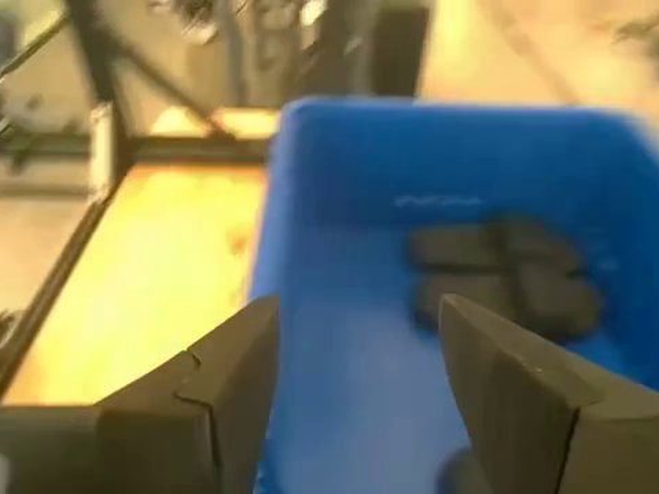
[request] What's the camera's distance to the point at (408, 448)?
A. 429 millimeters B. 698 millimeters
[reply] A. 429 millimeters
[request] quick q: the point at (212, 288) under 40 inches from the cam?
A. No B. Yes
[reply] B. Yes
